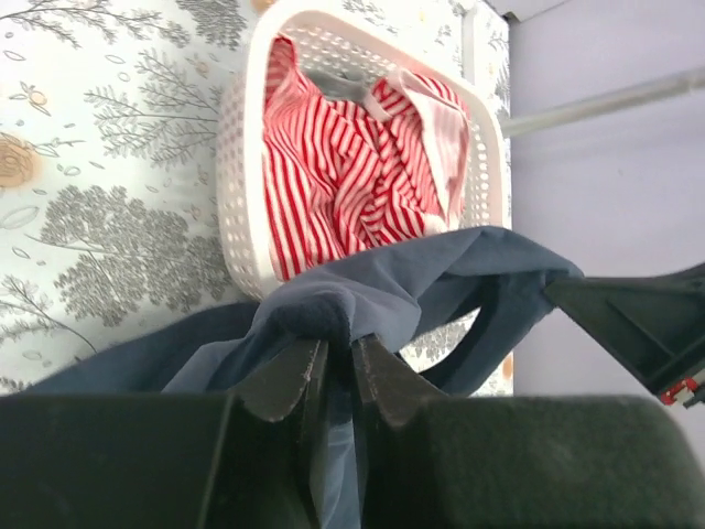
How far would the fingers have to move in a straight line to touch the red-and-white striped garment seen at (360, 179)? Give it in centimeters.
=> 23cm.
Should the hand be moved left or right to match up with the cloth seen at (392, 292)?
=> Right.
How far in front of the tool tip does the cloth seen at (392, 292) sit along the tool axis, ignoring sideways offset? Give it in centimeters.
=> 4cm.
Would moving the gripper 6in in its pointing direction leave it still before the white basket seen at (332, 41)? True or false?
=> True.
